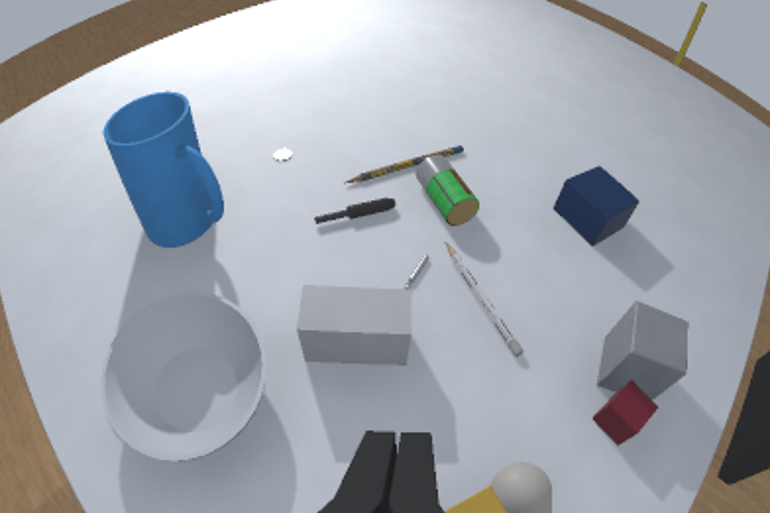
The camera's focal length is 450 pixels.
(1) Looking at the image, is the cube located at (625, 413) situated on the gripper's left or right? Reply in plain English.
Solution: Compared with the jaws, the cube located at (625, 413) is off to the right.
(2) Tell me the sideways offset of the block located at (354, 325) relative to the end effector. Use m. Reply in plain English.
Solution: The lateral offset of the block located at (354, 325) from the gripper fingertips is 0.045 metres left.
(3) Relative to my fingertips, how far to the side is the bulb? Use m. Reply in plain English.
Solution: The left/right displacement of the bulb relative to the tool tip is 0.058 metres right.
(4) which one closer to gripper, the plug or the surface at (611, 425)? Reply in plain English.
Solution: Among the plug and the surface at (611, 425), the end effector's fingertips are closer to the surface at (611, 425).
(5) how far till the fingertips are even with the bowl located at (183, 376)
Use m. Reply in plain English.
Solution: The fingertips would come level with the bowl after a forward move of 0.160 metres.
